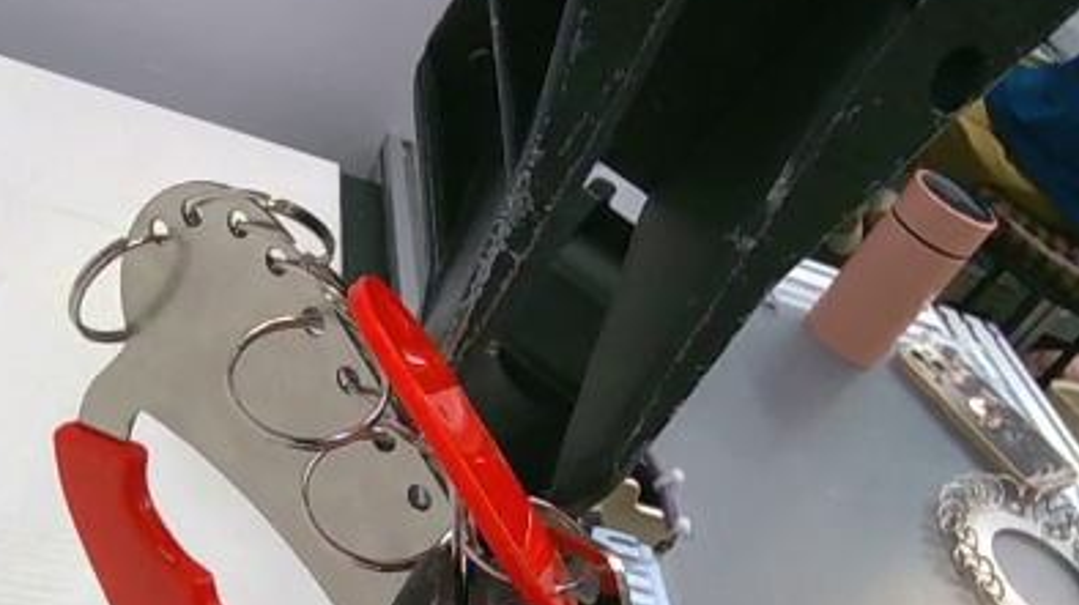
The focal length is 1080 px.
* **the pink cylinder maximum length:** 14.0 cm
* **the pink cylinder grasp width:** 6.3 cm
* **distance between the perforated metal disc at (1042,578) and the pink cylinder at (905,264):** 22.8 cm
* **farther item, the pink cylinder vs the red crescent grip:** the pink cylinder
